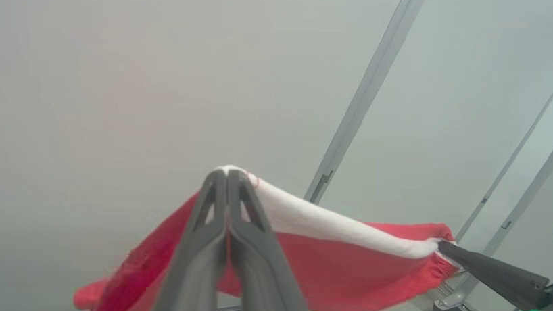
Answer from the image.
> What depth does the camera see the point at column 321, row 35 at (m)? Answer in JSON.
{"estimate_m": 0.586}
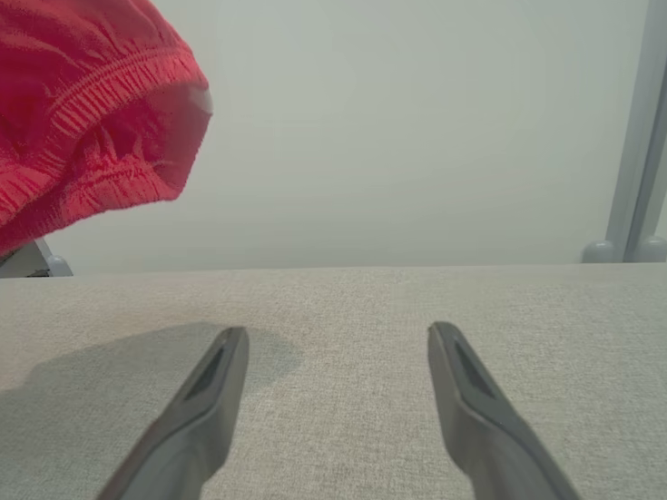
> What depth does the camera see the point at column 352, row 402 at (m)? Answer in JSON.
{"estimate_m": 0.253}
